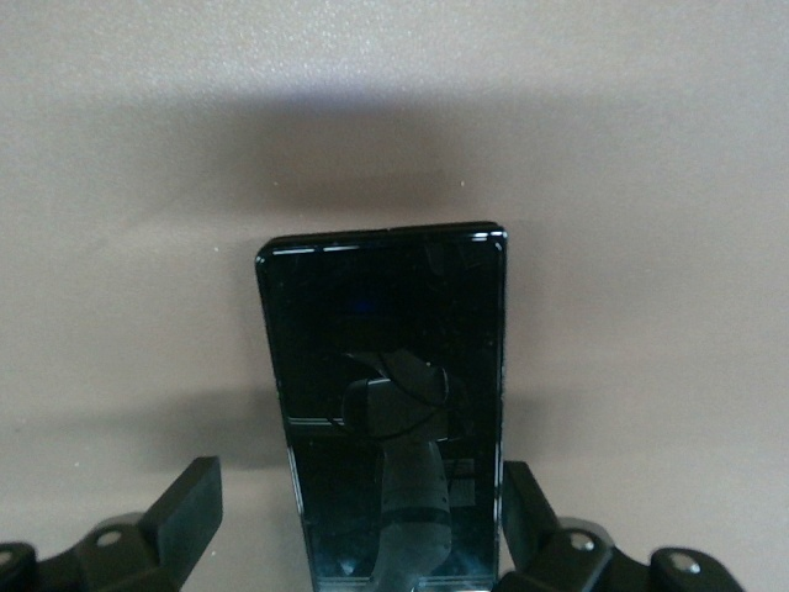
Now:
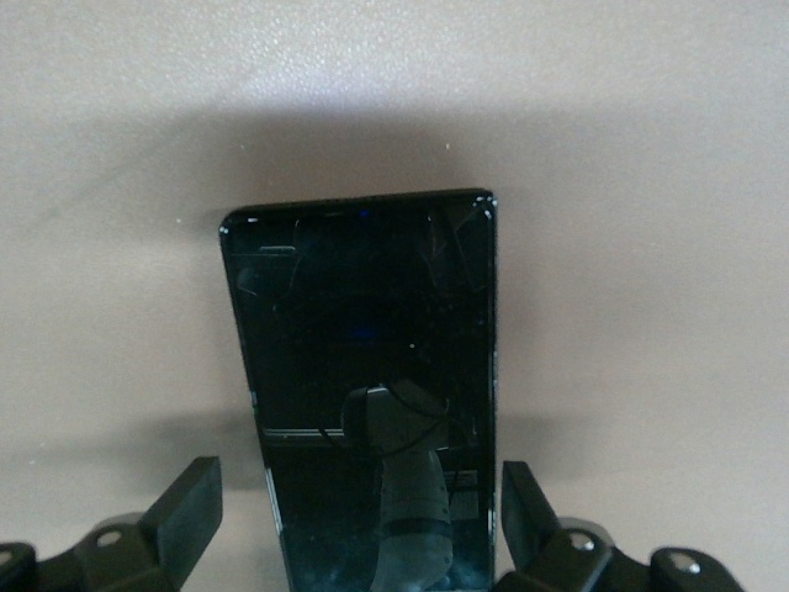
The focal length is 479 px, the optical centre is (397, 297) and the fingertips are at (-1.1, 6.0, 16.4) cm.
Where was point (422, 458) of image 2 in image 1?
[422, 449]
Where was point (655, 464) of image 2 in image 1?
[652, 446]
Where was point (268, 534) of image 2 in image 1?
[288, 502]
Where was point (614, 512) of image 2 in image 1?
[611, 490]
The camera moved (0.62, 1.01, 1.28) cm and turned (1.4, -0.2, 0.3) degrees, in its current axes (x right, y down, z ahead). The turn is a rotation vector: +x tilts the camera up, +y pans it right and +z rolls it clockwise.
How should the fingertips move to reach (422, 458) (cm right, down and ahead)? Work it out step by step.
Match in image 1: (422, 449)
Lens distortion: small
Without the rotation = (422, 449) rotated by (-1.4, 0.2, -0.3) degrees = (425, 462)
Disparity in y = 462 - 458 = 4 px, too small to triangulate
Estimated depth ≈ 14.5 cm
Right of the camera = (x - centre x) · depth / focal length = (422 - 397) · 14.5 / 479 = 0.8 cm
Down from the camera = (y - centre y) · depth / focal length = (458 - 297) · 14.5 / 479 = 4.9 cm
Offset = (right, down, depth) - fingertips = (0.8, 4.9, 14.5) - (-1.1, 6.0, 16.4) = (1.9, -1.1, -1.9) cm
Between the fingers? maybe
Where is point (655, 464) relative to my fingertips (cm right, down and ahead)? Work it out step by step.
Match in image 1: (652, 446)
Lens distortion: too large to triangulate
Estimated depth ≈ 16.5 cm
Right of the camera = (x - centre x) · depth / focal length = (655 - 397) · 16.5 / 479 = 8.9 cm
Down from the camera = (y - centre y) · depth / focal length = (464 - 297) · 16.5 / 479 = 5.8 cm
Offset = (right, down, depth) - fingertips = (8.9, 5.8, 16.5) - (-1.1, 6.0, 16.4) = (10.0, -0.2, 0.1) cm
Between the fingers? no
